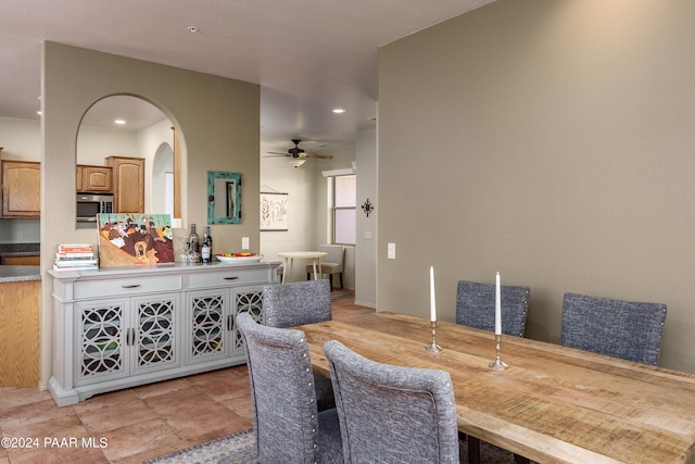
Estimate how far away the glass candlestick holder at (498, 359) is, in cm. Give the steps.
Endpoints: (495, 335), (503, 370)
True size ≈ 13.1 cm
Size in the image = sqrt((503 - 495)^2 + (370 - 335)^2) = 36 px
Focal length ≈ 470 px
Depth = focal length * true size / size in the image = 470 * 13.1 / 36 = 171.0 cm
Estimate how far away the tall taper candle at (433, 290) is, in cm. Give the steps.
Endpoints: (432, 265), (433, 322)
True size ≈ 22.9 cm
Size in the image = sqrt((433 - 432)^2 + (322 - 265)^2) = 57 px
Depth = focal length * true size / size in the image = 470 * 22.9 / 57 = 188.8 cm
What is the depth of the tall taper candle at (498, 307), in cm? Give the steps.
Endpoints: (498, 271), (498, 335)
True size ≈ 23.3 cm
Size in the image = 335 - 271 = 64 px
Depth = focal length * true size / size in the image = 470 * 23.3 / 64 = 171.1 cm
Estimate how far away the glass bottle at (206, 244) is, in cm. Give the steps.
Endpoints: (207, 225), (207, 263)
True size ≈ 33.6 cm
Size in the image = 263 - 225 = 38 px
Depth = focal length * true size / size in the image = 470 * 33.6 / 38 = 415.6 cm
